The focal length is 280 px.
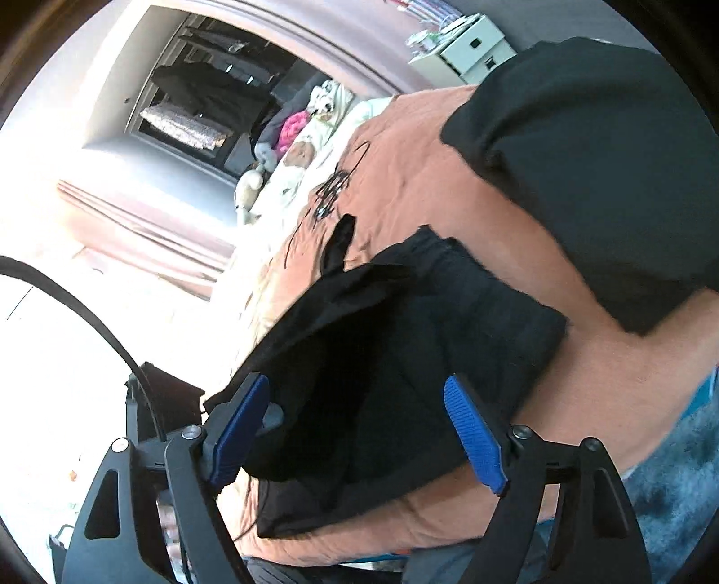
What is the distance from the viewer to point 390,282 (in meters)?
0.242

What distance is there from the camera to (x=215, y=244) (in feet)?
5.109

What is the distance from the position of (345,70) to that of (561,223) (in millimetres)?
1485

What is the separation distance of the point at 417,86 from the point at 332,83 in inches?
17.68

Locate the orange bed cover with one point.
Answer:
(427, 179)

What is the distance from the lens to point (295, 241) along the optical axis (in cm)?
72.1

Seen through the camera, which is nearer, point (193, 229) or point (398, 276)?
point (398, 276)

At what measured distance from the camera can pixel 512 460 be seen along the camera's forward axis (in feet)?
0.203

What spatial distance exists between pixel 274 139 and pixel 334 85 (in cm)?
43.4

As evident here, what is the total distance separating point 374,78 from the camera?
108.9 centimetres

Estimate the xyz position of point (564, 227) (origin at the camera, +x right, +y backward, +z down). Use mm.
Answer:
(128, -133, -47)

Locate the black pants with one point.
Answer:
(404, 359)

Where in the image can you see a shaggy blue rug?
(674, 471)

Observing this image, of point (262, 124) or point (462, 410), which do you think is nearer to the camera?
point (462, 410)

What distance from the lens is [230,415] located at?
0.268 ft

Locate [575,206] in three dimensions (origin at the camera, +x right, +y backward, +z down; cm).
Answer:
(13.4, -12.5, -6.0)

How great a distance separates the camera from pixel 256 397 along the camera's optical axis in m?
0.097

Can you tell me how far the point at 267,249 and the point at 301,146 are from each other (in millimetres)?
607

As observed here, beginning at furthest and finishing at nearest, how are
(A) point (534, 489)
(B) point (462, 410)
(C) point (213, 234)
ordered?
1. (C) point (213, 234)
2. (B) point (462, 410)
3. (A) point (534, 489)

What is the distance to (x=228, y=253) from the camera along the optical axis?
5.222 feet
